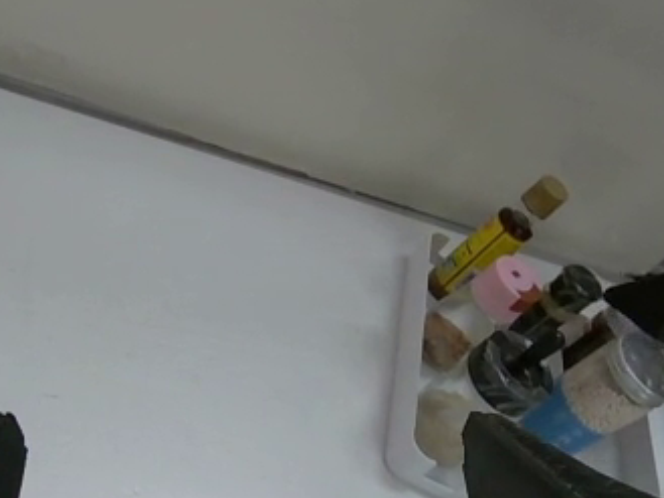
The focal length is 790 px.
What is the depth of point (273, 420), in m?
0.58
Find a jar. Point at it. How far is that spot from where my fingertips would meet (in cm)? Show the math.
Where the fingertips would meet: at (240, 428), depth ≈ 14.9 cm
Jar: at (622, 380), depth ≈ 56.4 cm
Forward = object depth - fingertip depth = 56.4 - 14.9 = 41.5 cm
Right of the fingertips ≈ 25.7 cm
Down from the fingertips ≈ 1.1 cm
Total distance = sqrt(forward^2 + right^2 + down^2) = sqrt(41.5^2 + 25.7^2 + 1.1^2) = 48.8 cm
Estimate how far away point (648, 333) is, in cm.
57.6
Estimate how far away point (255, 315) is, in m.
0.62
